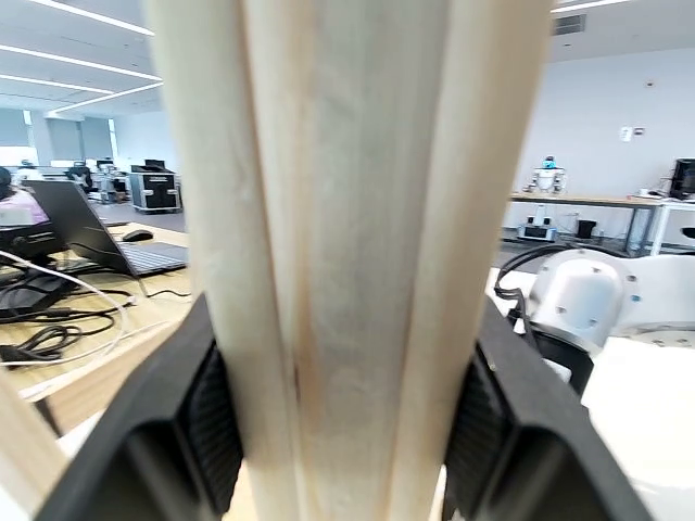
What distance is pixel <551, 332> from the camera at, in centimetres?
approximately 23.3 cm
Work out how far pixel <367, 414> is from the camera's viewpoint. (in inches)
approximately 2.6 in
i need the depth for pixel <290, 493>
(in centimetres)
approximately 7.8 cm
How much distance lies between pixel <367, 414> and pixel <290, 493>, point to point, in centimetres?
approximately 3.2 cm
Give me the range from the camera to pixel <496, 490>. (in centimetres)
approximately 5.6 cm
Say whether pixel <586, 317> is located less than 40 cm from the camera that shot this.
yes
